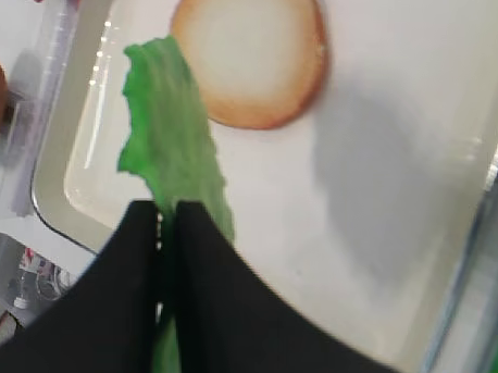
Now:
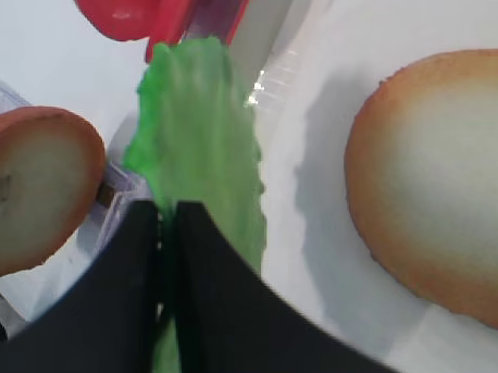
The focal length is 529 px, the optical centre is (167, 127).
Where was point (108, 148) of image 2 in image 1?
[9, 77]
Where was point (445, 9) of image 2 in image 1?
out of view
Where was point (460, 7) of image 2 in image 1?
out of view
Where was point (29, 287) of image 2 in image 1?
out of view
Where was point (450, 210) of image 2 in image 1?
[226, 64]
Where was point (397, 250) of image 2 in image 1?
[201, 96]
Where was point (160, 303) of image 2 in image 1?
on the gripper
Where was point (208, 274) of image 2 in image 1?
on the gripper
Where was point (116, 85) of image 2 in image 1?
[8, 30]
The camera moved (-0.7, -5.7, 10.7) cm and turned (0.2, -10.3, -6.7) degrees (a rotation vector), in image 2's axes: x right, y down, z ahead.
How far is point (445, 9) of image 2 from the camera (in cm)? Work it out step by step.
In image 1: out of view, so can't triangulate
Depth by eye ~ 21.3 cm
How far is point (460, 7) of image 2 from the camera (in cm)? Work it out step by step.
In image 1: out of view, so can't triangulate
Depth by eye ~ 20.9 cm
